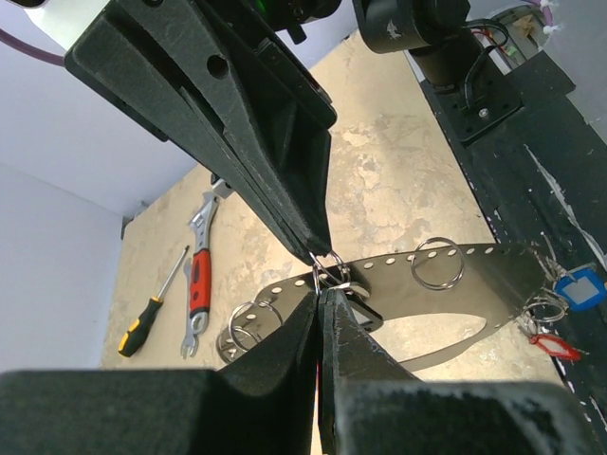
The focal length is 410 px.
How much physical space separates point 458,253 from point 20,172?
96.0 cm

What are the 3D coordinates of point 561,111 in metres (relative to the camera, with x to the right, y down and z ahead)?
(0.232, -0.105, 0.342)

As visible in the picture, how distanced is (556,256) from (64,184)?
36.98 inches

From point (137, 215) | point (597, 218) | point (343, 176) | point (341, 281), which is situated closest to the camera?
point (341, 281)

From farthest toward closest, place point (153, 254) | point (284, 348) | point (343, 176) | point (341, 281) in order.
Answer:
point (153, 254) → point (343, 176) → point (341, 281) → point (284, 348)

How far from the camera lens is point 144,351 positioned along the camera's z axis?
0.671m

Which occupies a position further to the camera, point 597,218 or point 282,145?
point 597,218

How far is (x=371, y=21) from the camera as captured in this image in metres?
0.371

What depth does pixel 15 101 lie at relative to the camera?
2.477 ft

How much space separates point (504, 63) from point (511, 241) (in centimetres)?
20.7

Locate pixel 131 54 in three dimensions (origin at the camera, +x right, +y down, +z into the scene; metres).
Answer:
(-0.065, -0.066, 0.163)

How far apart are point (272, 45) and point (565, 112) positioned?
0.292m

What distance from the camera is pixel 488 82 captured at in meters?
0.403

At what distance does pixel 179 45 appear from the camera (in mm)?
159

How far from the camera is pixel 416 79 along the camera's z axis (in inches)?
19.72

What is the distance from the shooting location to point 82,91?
74.6cm

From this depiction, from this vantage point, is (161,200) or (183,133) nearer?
(183,133)

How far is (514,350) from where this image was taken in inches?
11.78

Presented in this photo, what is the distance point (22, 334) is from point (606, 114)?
88.2 centimetres

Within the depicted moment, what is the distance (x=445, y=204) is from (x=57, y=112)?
2.351ft

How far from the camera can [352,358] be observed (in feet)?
0.294

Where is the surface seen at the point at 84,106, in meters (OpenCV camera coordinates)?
(-0.387, -0.216, 0.770)

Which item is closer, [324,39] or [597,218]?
[597,218]
